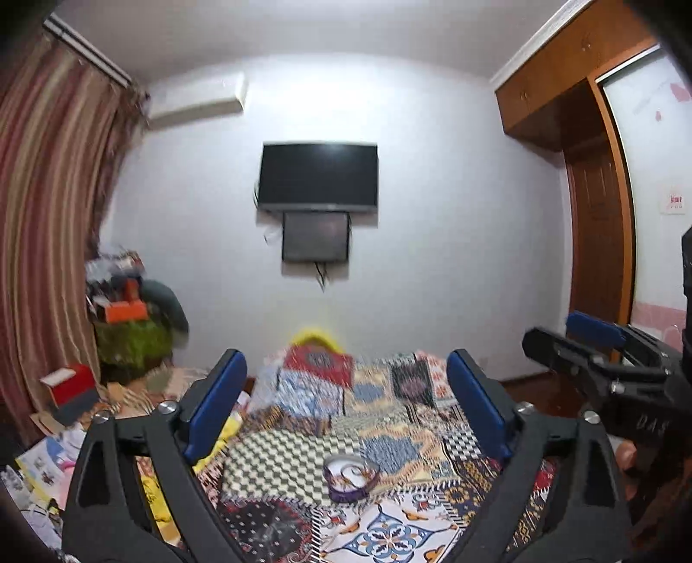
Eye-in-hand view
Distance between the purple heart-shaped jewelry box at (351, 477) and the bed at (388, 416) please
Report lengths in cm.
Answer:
24.9 centimeters
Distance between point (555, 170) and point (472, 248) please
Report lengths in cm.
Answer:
125.4 centimeters
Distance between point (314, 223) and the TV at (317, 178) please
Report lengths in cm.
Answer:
28.1 centimeters
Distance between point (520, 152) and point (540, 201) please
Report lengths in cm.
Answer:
42.8 centimeters
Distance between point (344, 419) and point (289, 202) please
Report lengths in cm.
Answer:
124.8 centimeters
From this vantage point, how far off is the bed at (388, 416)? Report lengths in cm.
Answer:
59.1 centimeters
